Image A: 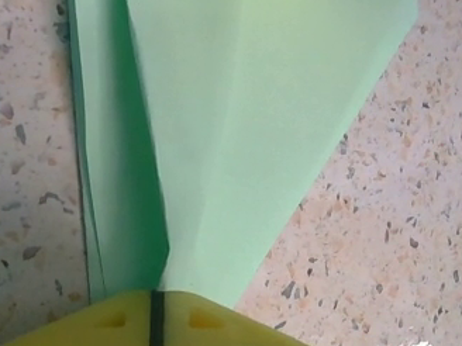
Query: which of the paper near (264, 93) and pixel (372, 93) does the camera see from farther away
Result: pixel (372, 93)
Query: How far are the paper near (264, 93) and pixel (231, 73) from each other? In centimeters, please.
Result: 1cm
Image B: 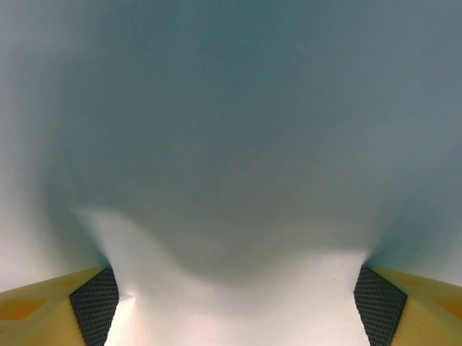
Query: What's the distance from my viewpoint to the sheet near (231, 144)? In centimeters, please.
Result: 7cm
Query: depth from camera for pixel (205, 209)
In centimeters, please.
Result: 8cm
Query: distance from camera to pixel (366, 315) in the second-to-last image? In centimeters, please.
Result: 14cm
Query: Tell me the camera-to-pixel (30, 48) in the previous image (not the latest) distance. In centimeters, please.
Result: 8cm
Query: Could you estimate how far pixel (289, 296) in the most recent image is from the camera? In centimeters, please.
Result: 9cm
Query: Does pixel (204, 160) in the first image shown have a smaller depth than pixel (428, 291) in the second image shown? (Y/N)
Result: N
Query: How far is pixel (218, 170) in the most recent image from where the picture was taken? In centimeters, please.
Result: 7cm
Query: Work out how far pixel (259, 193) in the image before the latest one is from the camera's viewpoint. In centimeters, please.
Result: 11cm
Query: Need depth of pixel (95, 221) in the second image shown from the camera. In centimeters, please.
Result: 8cm
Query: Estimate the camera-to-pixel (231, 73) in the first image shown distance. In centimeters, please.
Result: 11cm
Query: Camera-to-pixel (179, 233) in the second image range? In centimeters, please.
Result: 8cm
